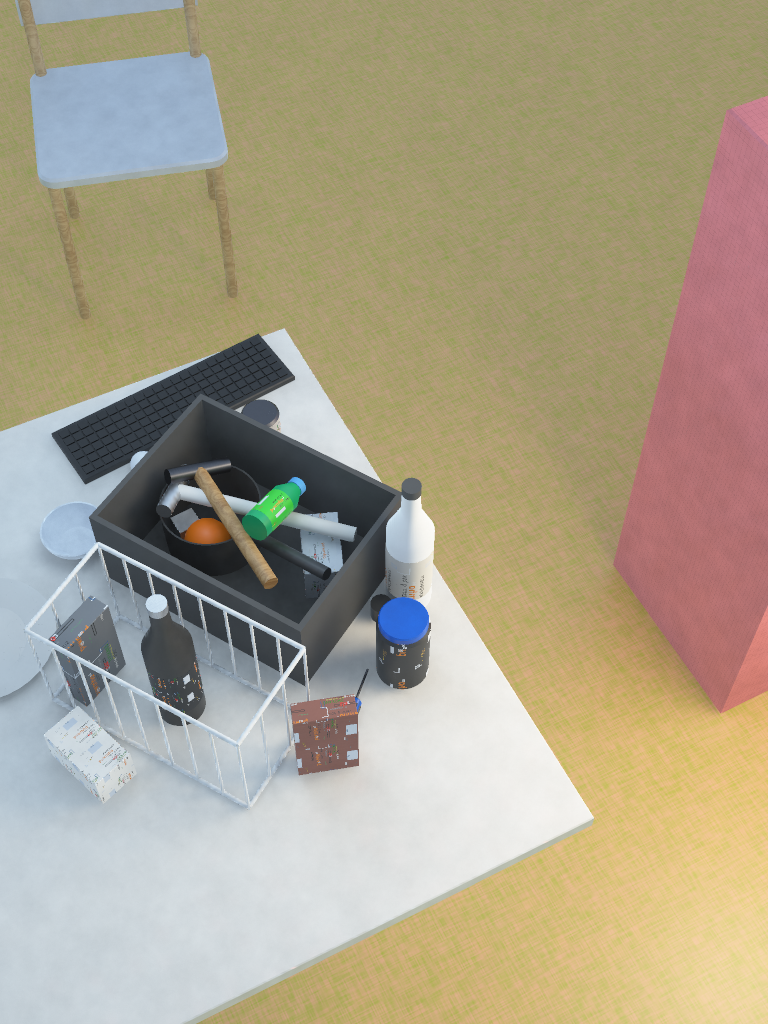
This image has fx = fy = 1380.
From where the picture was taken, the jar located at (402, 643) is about 2.07 m away.
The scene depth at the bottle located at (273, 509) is 2.18 m.
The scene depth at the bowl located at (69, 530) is 2.36 m.
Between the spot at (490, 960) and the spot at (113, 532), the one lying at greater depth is the spot at (490, 960).
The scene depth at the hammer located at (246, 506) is 2.24 m.
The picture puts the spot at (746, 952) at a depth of 2.58 m.
